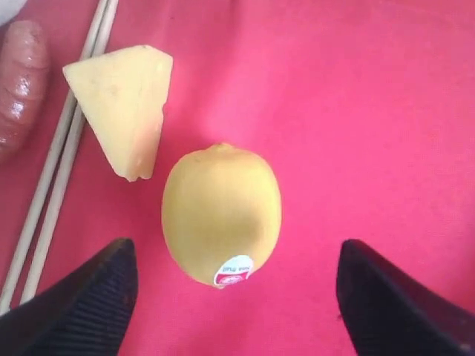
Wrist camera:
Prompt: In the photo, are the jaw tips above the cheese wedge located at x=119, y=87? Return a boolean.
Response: false

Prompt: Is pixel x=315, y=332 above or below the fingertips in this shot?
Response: below

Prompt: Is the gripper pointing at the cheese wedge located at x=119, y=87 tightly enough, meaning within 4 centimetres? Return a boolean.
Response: false

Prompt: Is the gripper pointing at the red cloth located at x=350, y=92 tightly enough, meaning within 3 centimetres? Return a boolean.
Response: false

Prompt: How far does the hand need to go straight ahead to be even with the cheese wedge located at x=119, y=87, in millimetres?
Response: approx. 88 millimetres

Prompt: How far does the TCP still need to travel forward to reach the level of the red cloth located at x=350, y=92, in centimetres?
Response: approx. 8.8 centimetres

